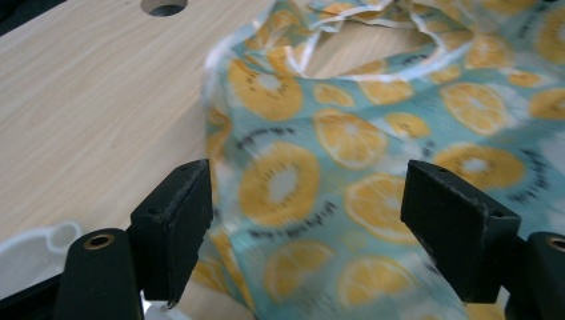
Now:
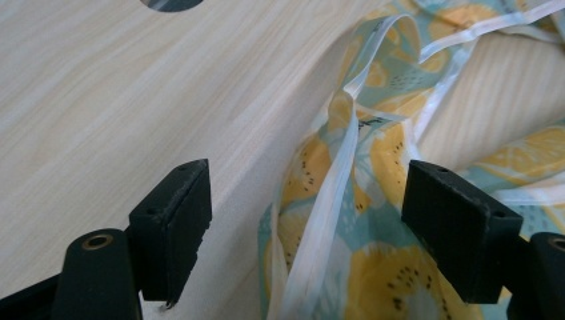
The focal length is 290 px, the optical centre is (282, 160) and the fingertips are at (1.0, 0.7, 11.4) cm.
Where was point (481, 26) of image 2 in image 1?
[346, 12]
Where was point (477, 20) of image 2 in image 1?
[343, 10]
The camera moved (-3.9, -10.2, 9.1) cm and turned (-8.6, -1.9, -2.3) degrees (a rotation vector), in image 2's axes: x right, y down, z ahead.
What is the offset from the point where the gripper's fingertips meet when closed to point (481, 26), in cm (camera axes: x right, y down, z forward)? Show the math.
Match in image 1: (346, 12)
Lens distortion: small
With the camera's turn undone = (346, 12) rotated by (8.6, 1.9, 2.3) degrees = (370, -46)
Shift in x = 370 − 481 = -111 px
Pixels from centre = 370 − 282 = 88 px
Depth = (focal length × move right − pixels from centre × move ahead) / shift = (290 × (-3.9) − 88 × 9.1) / (-111) = (-1131 − 800.8) / (-111) = -1931.8 / (-111) = 17.4 cm
Right of the camera ≈ 12.1 cm
Down from the camera ≈ -8.1 cm
Offset = (right, down, depth) − fingertips = (12.1, -8.1, 17.4) − (1.0, 0.7, 11.4) = (11.1, -8.8, 6.0) cm
Between the fingers? no
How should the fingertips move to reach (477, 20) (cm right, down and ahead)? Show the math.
Match in image 1: (343, 10)
Lens distortion: small
With the camera's turn undone = (343, 10) rotated by (8.6, 1.9, 2.3) degrees = (367, -49)
Shift in x = 367 − 477 = -110 px
Pixels from centre = 367 − 282 = 85 px
Depth = (focal length × move right − pixels from centre × move ahead) / shift = (290 × (-3.9) − 85 × 9.1) / (-110) = (-1131 − 773.5) / (-110) = -1904.5 / (-110) = 17.3 cm
Right of the camera ≈ 11.8 cm
Down from the camera ≈ -8.4 cm
Offset = (right, down, depth) − fingertips = (11.8, -8.4, 17.3) − (1.0, 0.7, 11.4) = (10.8, -9.1, 5.9) cm
Between the fingers? no
